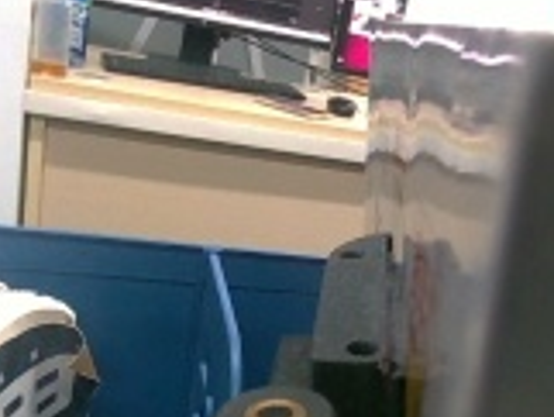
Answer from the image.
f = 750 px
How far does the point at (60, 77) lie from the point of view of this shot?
4.7 feet, roughly.
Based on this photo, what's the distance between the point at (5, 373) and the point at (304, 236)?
They're about 4.5 feet apart.
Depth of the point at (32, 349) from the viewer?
0.7 feet from the camera.
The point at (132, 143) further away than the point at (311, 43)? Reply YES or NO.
NO.
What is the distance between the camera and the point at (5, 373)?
Roughly 0.7 feet.
